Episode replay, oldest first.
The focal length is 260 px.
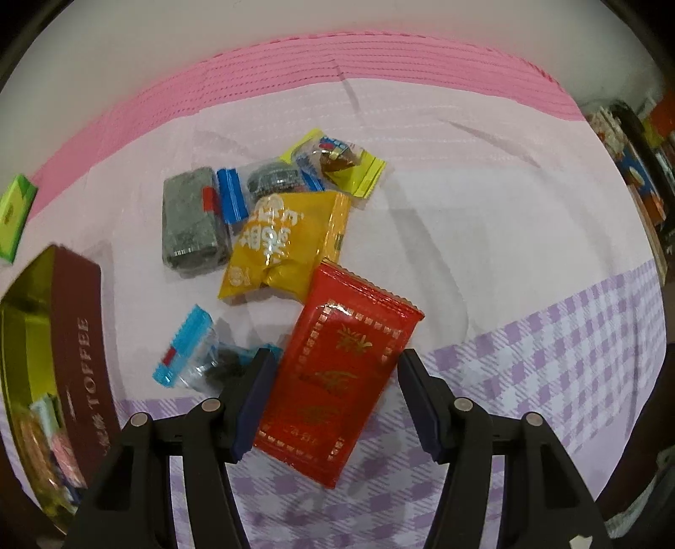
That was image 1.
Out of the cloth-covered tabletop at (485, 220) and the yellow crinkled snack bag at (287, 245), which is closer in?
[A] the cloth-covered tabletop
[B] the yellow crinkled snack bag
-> B
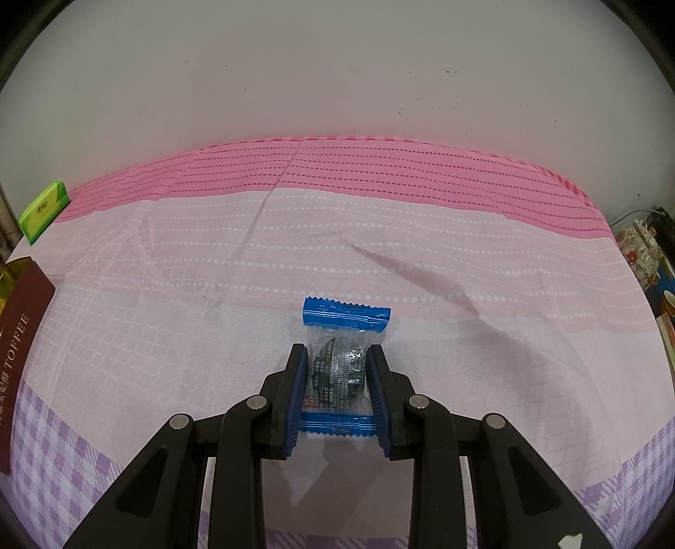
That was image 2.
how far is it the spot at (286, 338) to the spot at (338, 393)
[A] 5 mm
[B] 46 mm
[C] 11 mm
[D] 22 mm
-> B
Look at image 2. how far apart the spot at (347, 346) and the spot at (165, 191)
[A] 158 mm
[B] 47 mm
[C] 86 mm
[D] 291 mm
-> D
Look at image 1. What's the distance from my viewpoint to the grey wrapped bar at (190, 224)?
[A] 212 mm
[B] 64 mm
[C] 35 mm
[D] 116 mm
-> D
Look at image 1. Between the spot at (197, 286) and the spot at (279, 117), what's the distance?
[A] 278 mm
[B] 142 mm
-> B
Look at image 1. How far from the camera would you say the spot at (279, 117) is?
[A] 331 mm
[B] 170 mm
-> B
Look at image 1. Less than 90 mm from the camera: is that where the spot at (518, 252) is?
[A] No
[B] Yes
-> A
